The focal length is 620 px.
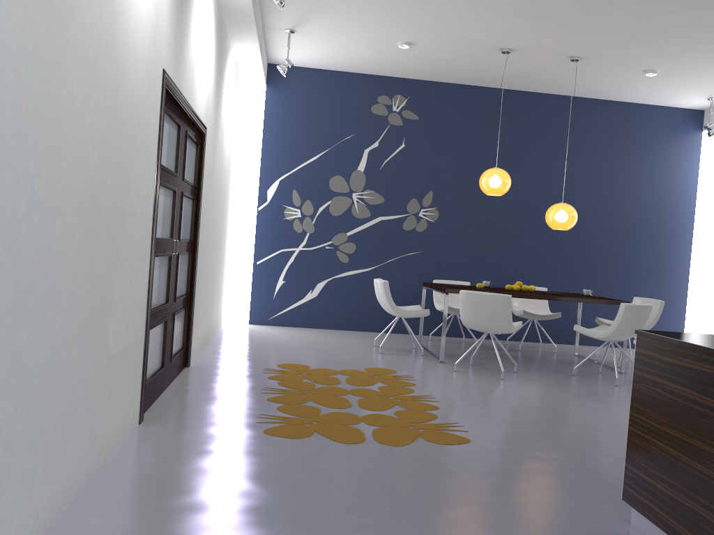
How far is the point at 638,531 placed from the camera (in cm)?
264

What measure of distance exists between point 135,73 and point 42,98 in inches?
43.9

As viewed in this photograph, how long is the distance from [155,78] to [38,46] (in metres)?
1.56

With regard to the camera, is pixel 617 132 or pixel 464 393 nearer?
pixel 464 393

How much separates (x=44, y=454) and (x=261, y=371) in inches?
125

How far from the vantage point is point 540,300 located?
827 centimetres

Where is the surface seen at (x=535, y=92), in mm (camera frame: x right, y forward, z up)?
(2493, 8619, 2435)

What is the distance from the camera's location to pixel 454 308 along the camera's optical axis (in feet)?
25.1

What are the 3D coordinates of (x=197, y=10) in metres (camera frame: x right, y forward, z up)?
(-1.16, 4.49, 1.87)

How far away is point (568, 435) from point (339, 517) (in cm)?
211

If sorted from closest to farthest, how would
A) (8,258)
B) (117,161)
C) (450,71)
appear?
1. (8,258)
2. (117,161)
3. (450,71)

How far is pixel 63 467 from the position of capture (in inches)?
93.9

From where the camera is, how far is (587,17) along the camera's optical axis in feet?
19.4

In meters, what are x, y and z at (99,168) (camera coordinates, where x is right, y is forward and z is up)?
(-1.06, 2.54, 0.41)

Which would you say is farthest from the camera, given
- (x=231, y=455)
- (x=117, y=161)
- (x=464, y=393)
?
(x=464, y=393)

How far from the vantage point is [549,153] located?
8.67 metres

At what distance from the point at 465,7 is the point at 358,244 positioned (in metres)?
3.49

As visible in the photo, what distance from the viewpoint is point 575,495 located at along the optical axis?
9.87 ft

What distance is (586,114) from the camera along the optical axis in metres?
8.71

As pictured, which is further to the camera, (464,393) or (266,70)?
(266,70)

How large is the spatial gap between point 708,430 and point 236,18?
5.22 metres

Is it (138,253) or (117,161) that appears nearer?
(117,161)

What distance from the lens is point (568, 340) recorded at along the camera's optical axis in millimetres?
8799
